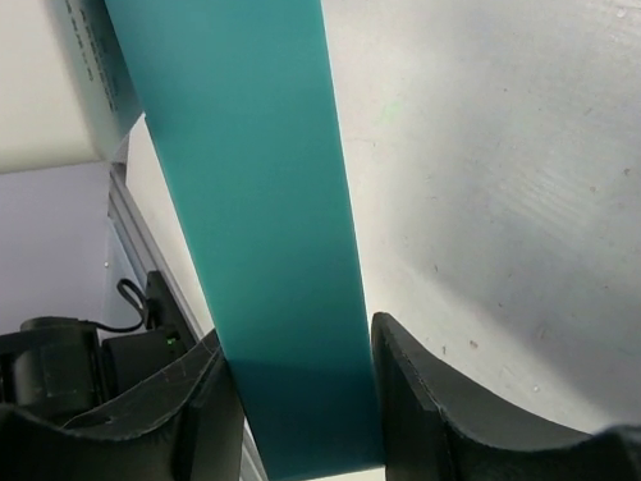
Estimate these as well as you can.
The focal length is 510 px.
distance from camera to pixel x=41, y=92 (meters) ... 0.069
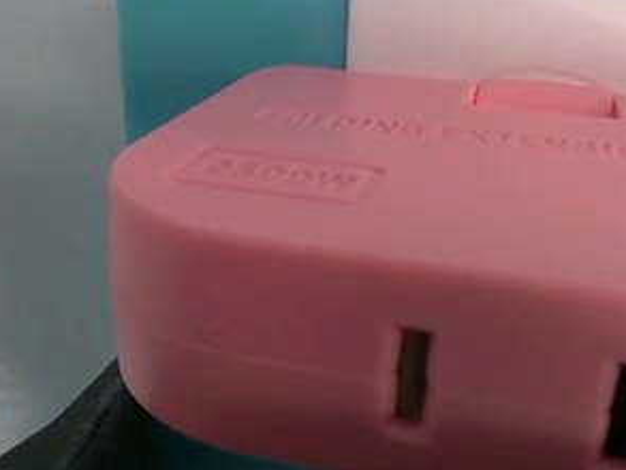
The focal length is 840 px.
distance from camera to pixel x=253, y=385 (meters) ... 0.069
